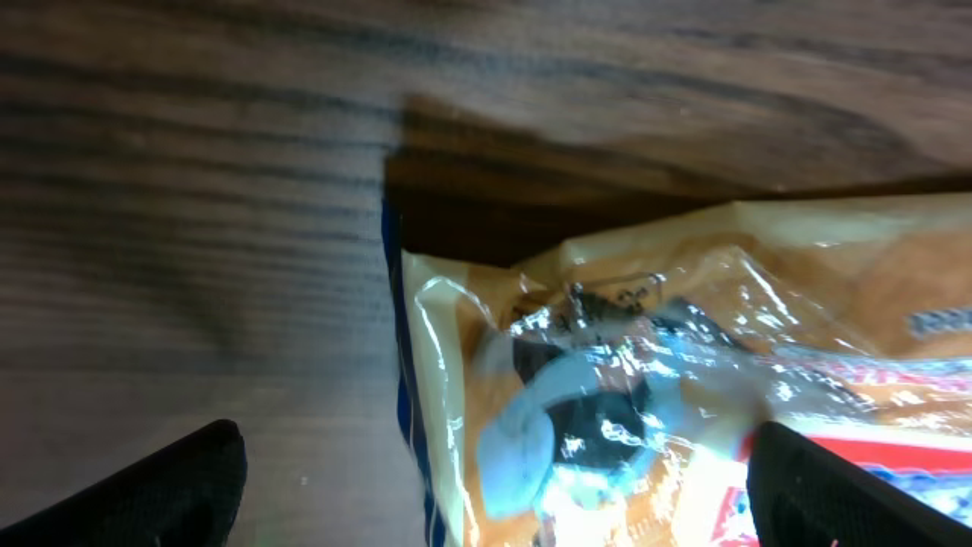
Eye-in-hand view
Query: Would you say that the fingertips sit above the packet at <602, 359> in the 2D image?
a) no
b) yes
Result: a)
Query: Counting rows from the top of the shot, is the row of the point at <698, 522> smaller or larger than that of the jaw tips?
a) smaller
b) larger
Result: b)
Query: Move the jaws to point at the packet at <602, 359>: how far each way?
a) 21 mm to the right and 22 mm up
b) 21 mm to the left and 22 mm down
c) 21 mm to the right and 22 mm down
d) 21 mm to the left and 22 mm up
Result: a)
